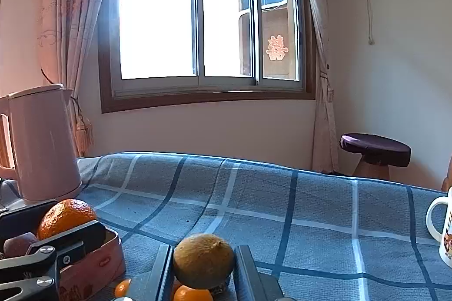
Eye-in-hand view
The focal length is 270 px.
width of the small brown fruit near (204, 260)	26 mm
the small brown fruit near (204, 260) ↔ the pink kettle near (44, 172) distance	457 mm
